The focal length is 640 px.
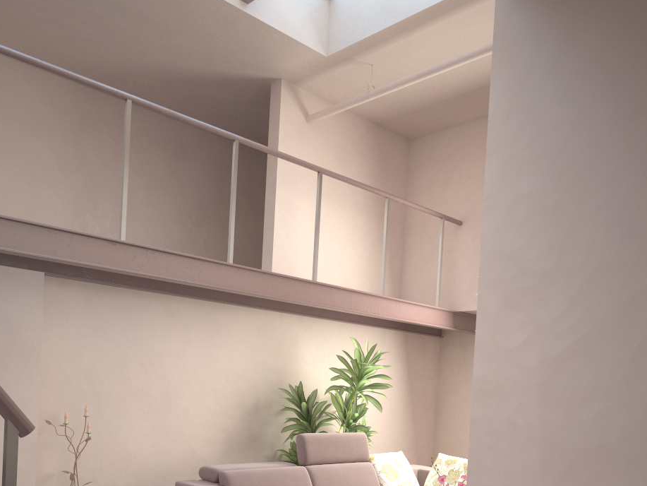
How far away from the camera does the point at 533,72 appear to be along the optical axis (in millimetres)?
1427

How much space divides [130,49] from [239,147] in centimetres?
222

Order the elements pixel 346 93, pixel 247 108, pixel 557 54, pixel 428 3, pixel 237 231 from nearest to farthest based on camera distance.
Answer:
pixel 557 54, pixel 428 3, pixel 346 93, pixel 247 108, pixel 237 231

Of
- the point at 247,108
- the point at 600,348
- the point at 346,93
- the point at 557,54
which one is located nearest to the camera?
the point at 600,348

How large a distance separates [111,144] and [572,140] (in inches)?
259

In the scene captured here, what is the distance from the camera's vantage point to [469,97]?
6795 millimetres

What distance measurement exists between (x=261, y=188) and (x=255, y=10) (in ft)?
10.0

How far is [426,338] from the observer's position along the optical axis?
7.66 metres

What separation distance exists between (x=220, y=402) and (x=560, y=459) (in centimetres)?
471

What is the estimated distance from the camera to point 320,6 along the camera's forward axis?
6.27 m

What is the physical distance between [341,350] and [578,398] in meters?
5.02

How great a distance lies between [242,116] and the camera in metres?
7.61

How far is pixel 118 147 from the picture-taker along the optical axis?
731 centimetres

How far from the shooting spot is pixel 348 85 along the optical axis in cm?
675

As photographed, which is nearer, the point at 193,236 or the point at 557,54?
the point at 557,54

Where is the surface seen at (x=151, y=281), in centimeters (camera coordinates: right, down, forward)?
(-139, 31, 529)

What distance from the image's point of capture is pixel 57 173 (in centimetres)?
681

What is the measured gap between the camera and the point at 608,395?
3.74 ft

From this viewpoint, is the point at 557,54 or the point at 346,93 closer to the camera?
the point at 557,54

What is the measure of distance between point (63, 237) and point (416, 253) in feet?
14.1

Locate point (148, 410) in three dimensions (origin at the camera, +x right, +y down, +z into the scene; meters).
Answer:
(-1.43, 1.34, 5.10)

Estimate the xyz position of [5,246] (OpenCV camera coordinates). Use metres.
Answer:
(-1.87, 0.03, 3.93)

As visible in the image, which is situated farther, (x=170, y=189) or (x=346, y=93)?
(x=170, y=189)
